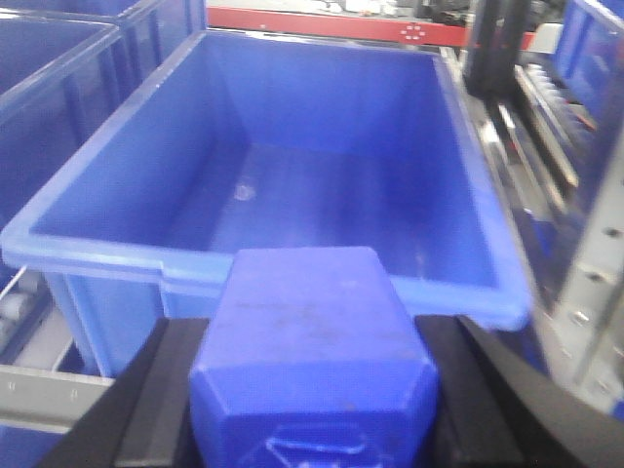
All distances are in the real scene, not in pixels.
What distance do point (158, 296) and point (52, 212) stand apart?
0.333 feet

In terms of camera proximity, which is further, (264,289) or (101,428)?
(264,289)

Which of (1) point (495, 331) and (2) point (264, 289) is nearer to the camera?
(2) point (264, 289)

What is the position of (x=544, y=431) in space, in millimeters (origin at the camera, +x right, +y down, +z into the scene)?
(31, 29, 66)

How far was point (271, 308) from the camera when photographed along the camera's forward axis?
8.9 centimetres

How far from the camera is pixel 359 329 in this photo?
83 millimetres

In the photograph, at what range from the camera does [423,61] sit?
2.170 feet

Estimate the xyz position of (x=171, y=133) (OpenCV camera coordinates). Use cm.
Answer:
(-16.5, -10.1, 57.1)

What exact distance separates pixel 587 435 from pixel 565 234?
428mm

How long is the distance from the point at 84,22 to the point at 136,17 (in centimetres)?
7.2

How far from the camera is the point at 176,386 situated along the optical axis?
3.23 inches

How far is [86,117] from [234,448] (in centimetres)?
62.5

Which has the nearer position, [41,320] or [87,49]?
[41,320]

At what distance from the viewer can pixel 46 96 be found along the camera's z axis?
0.529 meters

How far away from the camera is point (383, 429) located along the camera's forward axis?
0.228 ft

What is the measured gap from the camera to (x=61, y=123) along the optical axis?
574 millimetres

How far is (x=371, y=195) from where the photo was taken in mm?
672
